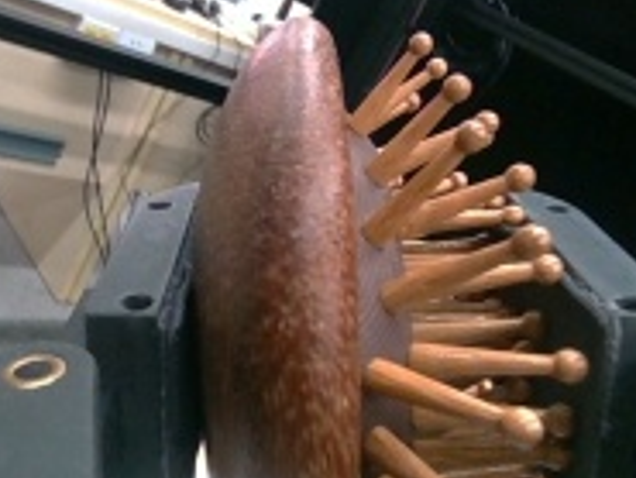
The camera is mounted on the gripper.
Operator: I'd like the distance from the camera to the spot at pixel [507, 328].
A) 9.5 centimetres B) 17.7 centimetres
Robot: A) 9.5 centimetres
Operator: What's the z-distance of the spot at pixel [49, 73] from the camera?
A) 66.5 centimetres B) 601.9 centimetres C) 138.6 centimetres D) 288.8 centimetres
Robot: C) 138.6 centimetres
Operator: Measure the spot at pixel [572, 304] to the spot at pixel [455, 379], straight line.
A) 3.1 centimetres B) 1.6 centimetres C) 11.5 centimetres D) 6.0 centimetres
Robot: B) 1.6 centimetres
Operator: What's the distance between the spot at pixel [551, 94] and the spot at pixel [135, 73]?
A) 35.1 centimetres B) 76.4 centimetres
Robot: B) 76.4 centimetres
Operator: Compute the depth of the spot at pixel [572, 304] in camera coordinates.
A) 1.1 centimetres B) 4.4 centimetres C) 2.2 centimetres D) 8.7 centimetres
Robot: D) 8.7 centimetres
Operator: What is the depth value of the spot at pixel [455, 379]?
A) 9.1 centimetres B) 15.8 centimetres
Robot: A) 9.1 centimetres
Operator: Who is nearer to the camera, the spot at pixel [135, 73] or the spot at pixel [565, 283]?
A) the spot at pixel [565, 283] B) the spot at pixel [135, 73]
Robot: A) the spot at pixel [565, 283]
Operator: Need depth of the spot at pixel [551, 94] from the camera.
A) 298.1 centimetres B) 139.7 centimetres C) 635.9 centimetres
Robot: B) 139.7 centimetres
